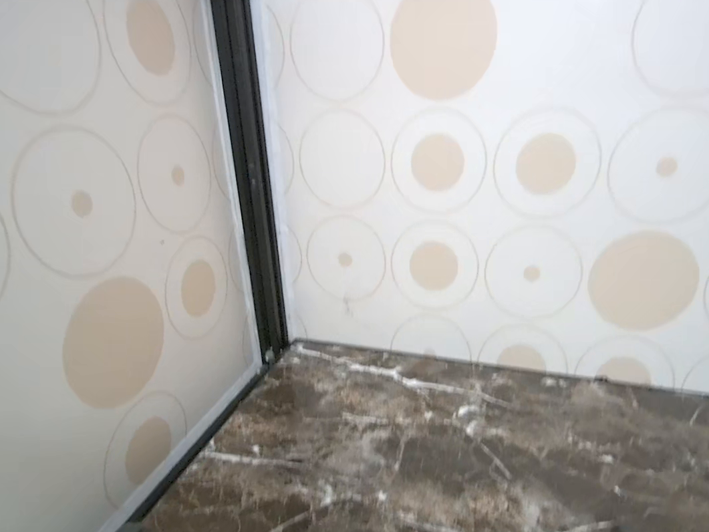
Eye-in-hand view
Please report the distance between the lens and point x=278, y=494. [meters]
0.353
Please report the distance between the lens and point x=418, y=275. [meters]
0.542
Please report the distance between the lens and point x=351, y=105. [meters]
0.507
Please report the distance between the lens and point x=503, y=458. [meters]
0.374
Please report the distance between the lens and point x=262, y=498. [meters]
0.352
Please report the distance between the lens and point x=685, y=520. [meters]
0.308
